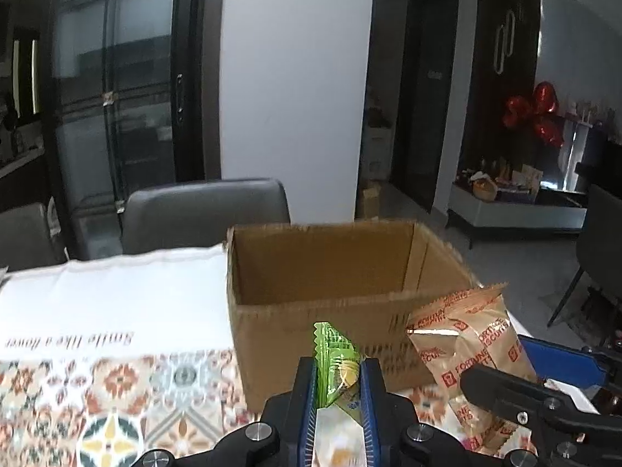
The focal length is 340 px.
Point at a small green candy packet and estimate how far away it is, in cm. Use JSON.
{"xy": [335, 364], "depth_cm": 11.6}
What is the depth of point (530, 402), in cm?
11.4
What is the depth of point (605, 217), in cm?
109.0
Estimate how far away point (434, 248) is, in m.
0.39
